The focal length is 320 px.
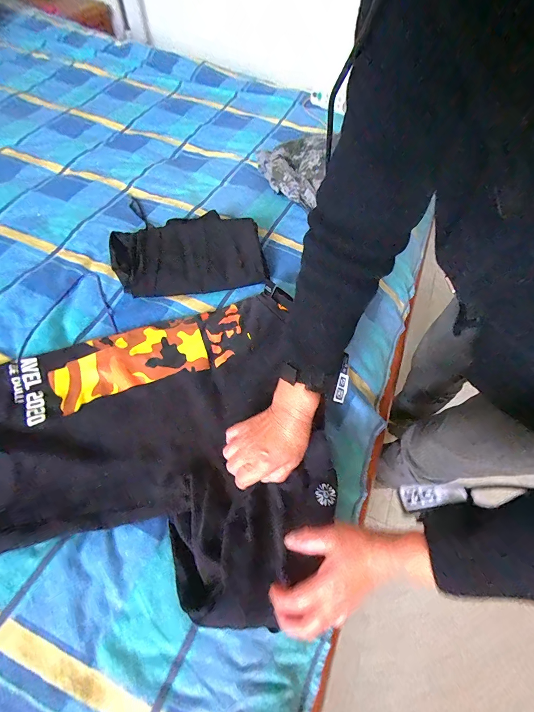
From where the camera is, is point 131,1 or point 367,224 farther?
point 131,1

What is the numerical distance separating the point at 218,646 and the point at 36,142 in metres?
1.134

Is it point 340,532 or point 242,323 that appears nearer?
point 340,532

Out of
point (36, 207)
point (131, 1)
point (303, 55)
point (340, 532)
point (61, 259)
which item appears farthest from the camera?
point (131, 1)

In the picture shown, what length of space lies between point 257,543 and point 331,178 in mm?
414

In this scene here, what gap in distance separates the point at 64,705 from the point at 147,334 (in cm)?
44.5

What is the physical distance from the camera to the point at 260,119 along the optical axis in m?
1.027

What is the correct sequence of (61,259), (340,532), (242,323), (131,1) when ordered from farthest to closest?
(131,1)
(61,259)
(242,323)
(340,532)

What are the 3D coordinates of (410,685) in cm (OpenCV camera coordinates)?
(34.3, 78.5, 77.1)

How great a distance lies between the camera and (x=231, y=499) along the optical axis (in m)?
0.412

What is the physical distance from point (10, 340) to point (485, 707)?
128.4 centimetres

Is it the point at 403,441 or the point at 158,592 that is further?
the point at 403,441

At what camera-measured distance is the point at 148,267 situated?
61.7 cm

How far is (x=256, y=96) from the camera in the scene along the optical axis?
1.118 m

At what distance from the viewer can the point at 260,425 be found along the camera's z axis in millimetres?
408

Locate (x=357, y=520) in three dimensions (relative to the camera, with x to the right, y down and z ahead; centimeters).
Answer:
(14.4, 26.3, 51.7)

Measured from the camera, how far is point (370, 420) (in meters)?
0.577

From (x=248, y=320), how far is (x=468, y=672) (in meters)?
0.986

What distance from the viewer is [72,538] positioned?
0.393 metres

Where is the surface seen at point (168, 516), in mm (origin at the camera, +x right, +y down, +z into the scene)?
(-126, 205, 415)

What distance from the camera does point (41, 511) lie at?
1.307 ft

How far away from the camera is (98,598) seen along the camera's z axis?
37.2cm

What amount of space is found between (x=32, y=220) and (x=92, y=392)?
460mm
